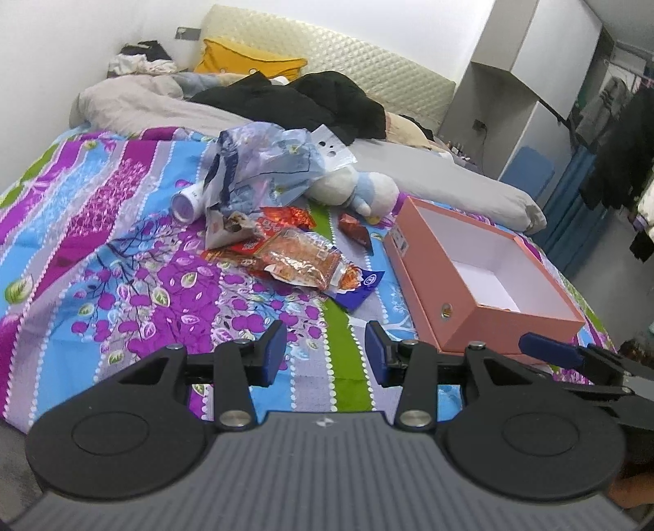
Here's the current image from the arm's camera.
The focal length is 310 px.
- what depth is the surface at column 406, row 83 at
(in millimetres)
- roughly 1858 mm
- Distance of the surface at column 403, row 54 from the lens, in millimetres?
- roughly 1789 mm
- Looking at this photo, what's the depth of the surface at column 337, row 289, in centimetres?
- roughly 46.2 cm
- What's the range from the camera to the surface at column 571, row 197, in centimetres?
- roughly 197.9 cm
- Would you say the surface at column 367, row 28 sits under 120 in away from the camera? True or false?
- true
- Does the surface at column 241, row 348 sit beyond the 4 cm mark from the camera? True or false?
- true
